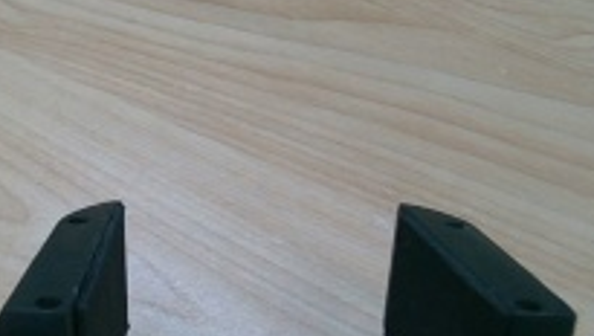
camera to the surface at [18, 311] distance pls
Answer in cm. 6.9 cm
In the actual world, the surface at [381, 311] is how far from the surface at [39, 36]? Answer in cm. 13.9 cm
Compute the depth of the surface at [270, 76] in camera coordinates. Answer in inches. 7.9 in
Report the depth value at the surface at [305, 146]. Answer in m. 0.183 m
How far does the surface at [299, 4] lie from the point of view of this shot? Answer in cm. 22.7 cm
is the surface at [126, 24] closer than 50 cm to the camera yes
